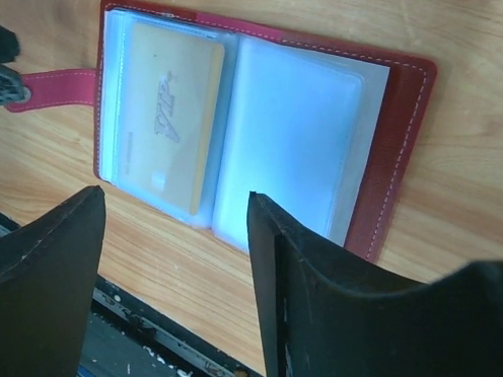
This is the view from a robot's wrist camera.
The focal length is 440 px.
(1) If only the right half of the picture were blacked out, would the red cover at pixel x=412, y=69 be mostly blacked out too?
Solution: yes
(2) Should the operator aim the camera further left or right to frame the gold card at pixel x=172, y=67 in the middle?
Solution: left
